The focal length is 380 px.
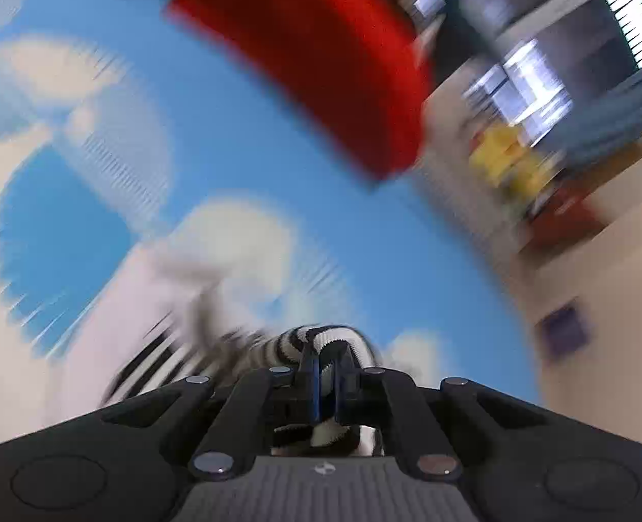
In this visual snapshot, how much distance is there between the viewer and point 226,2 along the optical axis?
52.2 centimetres

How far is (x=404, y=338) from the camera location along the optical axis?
507 mm

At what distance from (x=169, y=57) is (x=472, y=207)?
115.5 centimetres

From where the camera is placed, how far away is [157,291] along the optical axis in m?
0.26

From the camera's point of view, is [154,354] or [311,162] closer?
[154,354]

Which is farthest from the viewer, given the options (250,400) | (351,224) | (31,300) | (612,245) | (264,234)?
(612,245)

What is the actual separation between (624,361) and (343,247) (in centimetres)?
132.0

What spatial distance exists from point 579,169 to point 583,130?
210 mm

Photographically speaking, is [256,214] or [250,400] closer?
[250,400]

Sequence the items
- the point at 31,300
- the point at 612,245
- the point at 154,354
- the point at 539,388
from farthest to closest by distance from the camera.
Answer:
the point at 612,245 → the point at 539,388 → the point at 154,354 → the point at 31,300

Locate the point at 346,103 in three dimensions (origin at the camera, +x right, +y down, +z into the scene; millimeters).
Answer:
(45, -280, 633)

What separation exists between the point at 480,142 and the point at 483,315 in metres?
0.70

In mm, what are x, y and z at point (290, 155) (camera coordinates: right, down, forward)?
(-44, -150, 526)

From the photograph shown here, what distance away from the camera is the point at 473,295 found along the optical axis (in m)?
0.85

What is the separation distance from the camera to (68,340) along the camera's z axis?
19.6 centimetres

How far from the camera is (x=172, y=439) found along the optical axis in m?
0.07

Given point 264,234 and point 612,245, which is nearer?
point 264,234

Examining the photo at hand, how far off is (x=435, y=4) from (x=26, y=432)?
3.064 feet

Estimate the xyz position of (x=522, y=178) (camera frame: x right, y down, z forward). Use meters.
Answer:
(0.767, -0.317, 1.277)

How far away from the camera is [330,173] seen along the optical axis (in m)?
0.60

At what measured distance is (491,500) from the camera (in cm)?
4.7

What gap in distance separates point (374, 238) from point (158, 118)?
36.9 cm

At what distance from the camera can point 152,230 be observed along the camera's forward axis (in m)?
0.29
